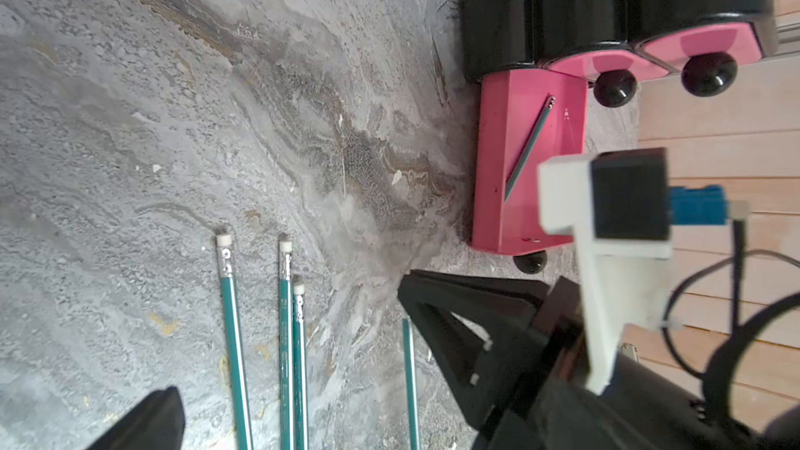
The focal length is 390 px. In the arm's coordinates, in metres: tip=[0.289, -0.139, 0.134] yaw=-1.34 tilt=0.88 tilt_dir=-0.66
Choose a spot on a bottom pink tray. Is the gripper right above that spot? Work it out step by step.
Bottom pink tray: pixel (510, 85)
Spot straight below the gripper: (192, 302)
Error right in the image ≈ 0.216 m
Error up in the image ≈ 0.125 m
Image right, in the arm's axes = (cos(yaw), sin(yaw)) = (cos(-1.34), sin(-1.34)) = (0.229, -0.973)
Image up, in the arm's axes = (-sin(yaw), cos(yaw)) = (0.973, 0.229)
Move = error right × image right + error up × image up = 0.216 × (0.229, -0.973) + 0.125 × (0.973, 0.229) = (0.171, -0.182) m
New position = tip + move = (0.289, -0.139) + (0.171, -0.182) = (0.460, -0.321) m
Length of the move = √(0.171² + (-0.182)²) = 0.250 m
Lined up (within 0.02 m)? 0.250 ≥ 0.02, so no
